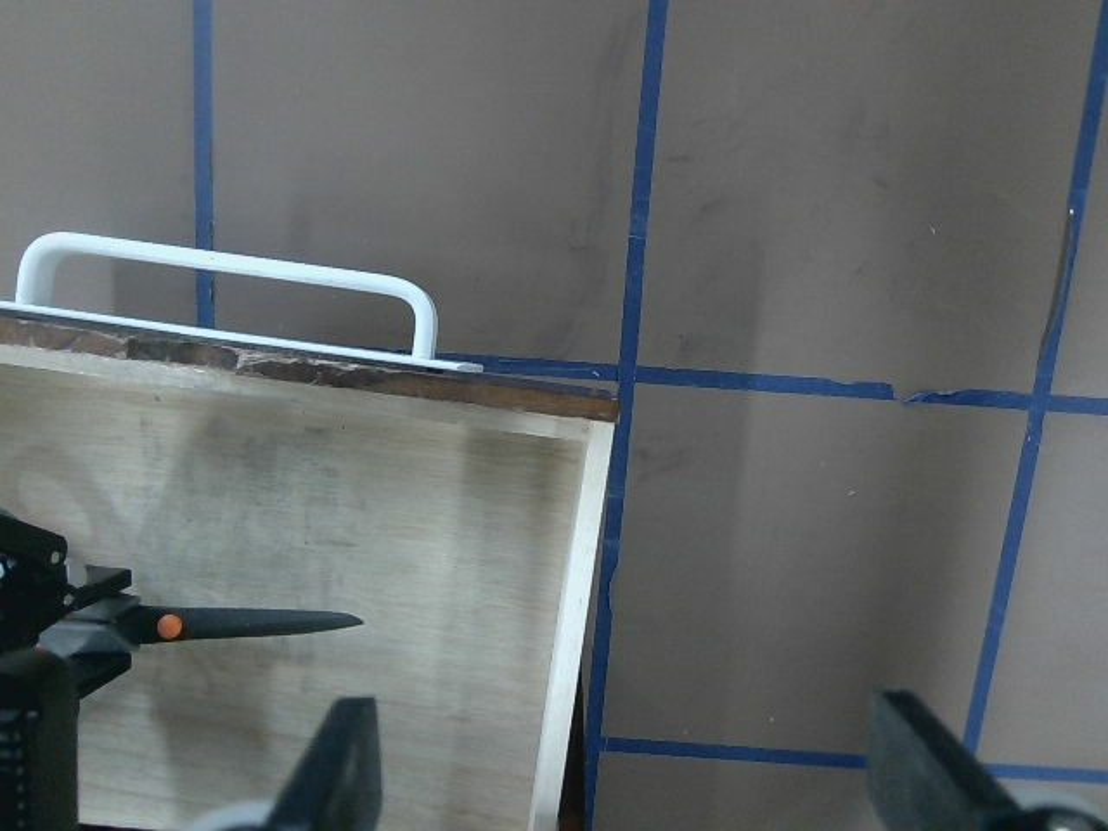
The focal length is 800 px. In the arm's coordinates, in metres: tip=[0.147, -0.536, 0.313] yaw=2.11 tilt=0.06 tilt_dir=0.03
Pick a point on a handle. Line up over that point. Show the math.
Handle: at (40, 260)
Spot straight below the gripper: (602, 509)
Error right in the image ~ -0.214 m
Error up in the image ~ 0.099 m
Image right, in the arm's axes = (cos(yaw), sin(yaw)) = (cos(2.11), sin(2.11)) = (-0.513, 0.858)
Image up, in the arm's axes = (-sin(yaw), cos(yaw)) = (-0.858, -0.513)
Move = error right * image right + error up * image up = -0.214 * (-0.513, 0.858) + 0.099 * (-0.858, -0.513) = (0.025, -0.234) m
New position = tip + move = (0.147, -0.536) + (0.025, -0.234) = (0.172, -0.770) m
Distance to move = sqrt(0.025**2 + (-0.234)**2) = 0.235 m
Lined up already (within 0.02 m)? 0.235 >= 0.02, so no
